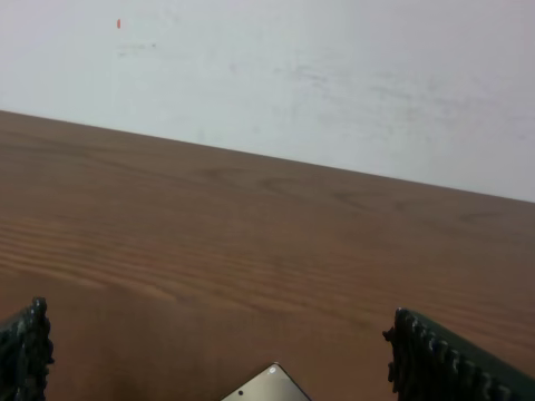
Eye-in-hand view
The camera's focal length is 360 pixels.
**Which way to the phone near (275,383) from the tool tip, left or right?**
Right.

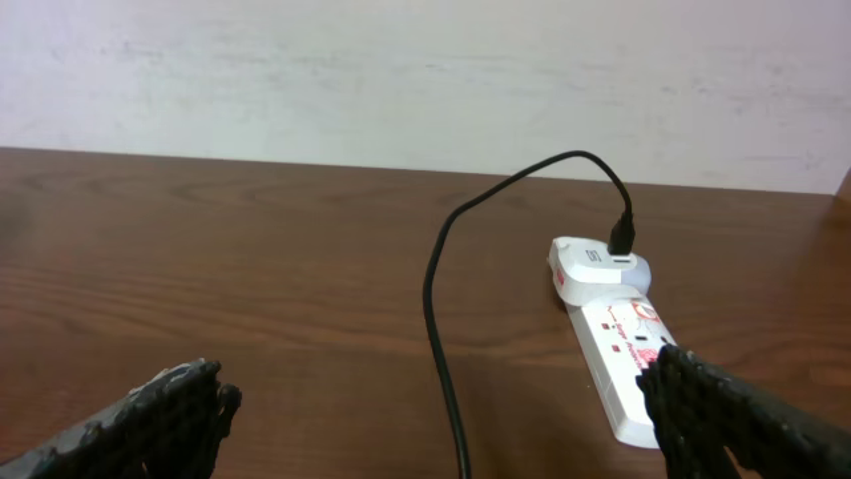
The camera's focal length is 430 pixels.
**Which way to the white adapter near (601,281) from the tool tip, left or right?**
Right.

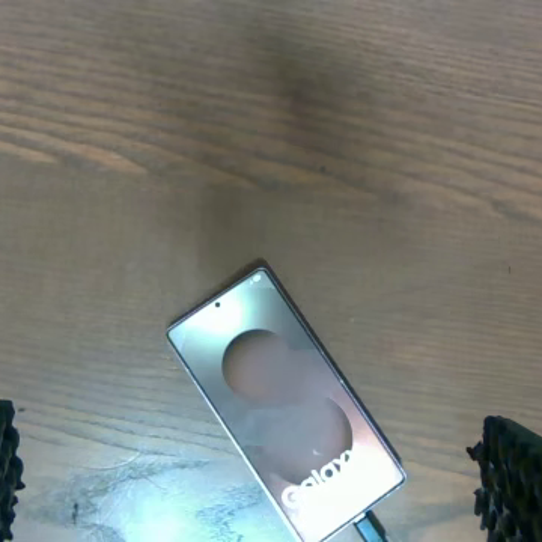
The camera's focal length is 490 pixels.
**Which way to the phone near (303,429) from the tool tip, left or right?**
Right.

